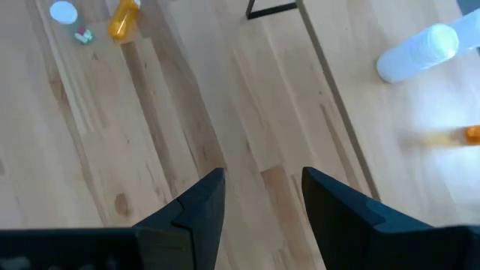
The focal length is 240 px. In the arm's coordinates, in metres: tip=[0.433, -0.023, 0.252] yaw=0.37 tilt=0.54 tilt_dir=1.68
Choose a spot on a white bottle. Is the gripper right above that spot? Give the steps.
White bottle: at (430, 47)
Where the gripper would land: (225, 175)
Offset right in the image ~ 0.155 m
Offset up in the image ~ 0.106 m
Image right, in the arm's axes = (cos(yaw), sin(yaw)) = (cos(0.37), sin(0.37)) = (0.932, 0.362)
Image up, in the arm's axes = (-sin(yaw), cos(yaw)) = (-0.362, 0.932)
Move = offset right * image right + offset up * image up = 0.155 * (0.932, 0.362) + 0.106 * (-0.362, 0.932) = (0.106, 0.155) m
Target = tip + move = (0.433, -0.023) + (0.106, 0.155) = (0.539, 0.132) m
Distance to move = sqrt(0.106**2 + 0.155**2) = 0.188 m
Lined up (within 0.02 m)? 0.188 >= 0.02, so no
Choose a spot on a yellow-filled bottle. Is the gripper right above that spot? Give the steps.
Yellow-filled bottle: at (124, 17)
Where the gripper would land: (225, 175)
Offset right in the image ~ -0.150 m
Offset up in the image ~ 0.221 m
Image right, in the arm's axes = (cos(yaw), sin(yaw)) = (cos(0.37), sin(0.37)) = (0.932, 0.362)
Image up, in the arm's axes = (-sin(yaw), cos(yaw)) = (-0.362, 0.932)
Move = offset right * image right + offset up * image up = -0.150 * (0.932, 0.362) + 0.221 * (-0.362, 0.932) = (-0.220, 0.152) m
Target = tip + move = (0.433, -0.023) + (-0.220, 0.152) = (0.213, 0.129) m
Distance to move = sqrt((-0.220)**2 + 0.152**2) = 0.267 m
Lined up (within 0.02 m)? 0.267 >= 0.02, so no
